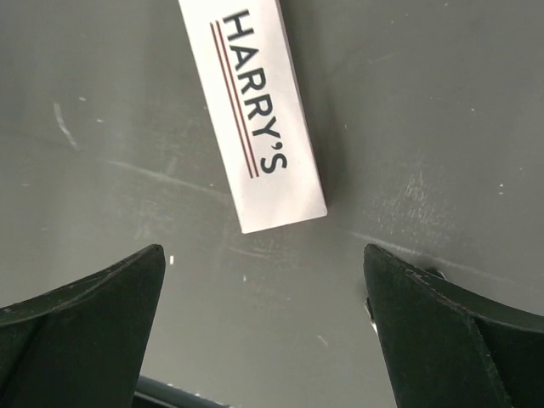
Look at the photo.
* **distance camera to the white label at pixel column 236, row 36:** 7.7 in
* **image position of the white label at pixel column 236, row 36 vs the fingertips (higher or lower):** Higher
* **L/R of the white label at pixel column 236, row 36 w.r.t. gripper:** Left
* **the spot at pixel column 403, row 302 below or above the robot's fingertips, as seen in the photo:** Below
